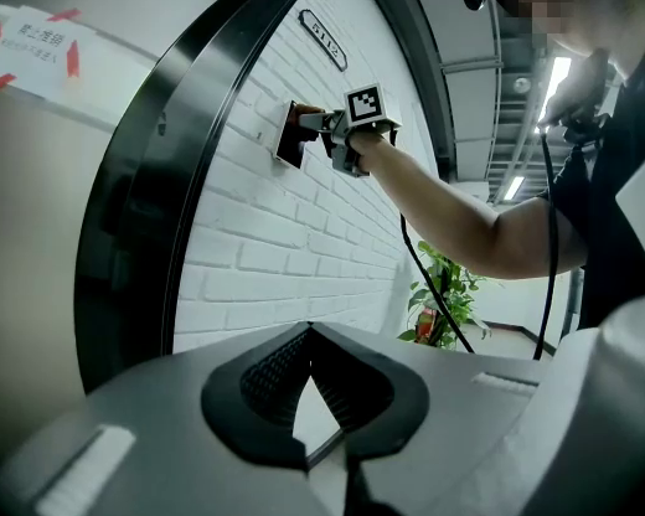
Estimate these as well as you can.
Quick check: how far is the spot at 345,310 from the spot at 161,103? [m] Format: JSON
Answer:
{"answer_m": 0.790}
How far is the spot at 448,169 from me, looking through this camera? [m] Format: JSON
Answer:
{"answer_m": 3.404}
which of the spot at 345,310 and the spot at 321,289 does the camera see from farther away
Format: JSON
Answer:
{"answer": "spot at 345,310"}
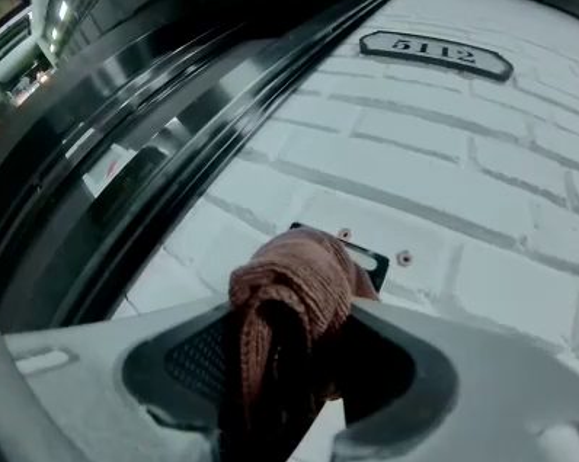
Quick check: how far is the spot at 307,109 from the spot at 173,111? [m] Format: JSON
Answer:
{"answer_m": 0.739}
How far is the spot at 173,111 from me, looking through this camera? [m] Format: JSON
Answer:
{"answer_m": 0.717}
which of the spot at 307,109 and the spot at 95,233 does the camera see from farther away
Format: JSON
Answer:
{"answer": "spot at 307,109"}
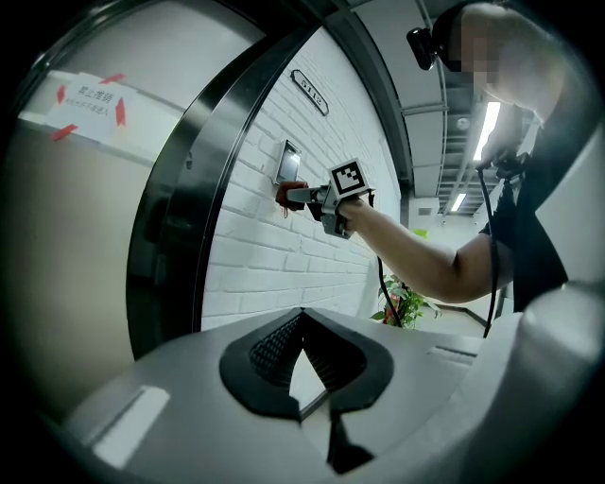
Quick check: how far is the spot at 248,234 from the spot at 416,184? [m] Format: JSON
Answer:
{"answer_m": 4.109}
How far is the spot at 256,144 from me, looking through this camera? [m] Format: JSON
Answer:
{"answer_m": 0.339}
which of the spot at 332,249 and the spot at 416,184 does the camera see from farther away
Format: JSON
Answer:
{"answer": "spot at 416,184"}
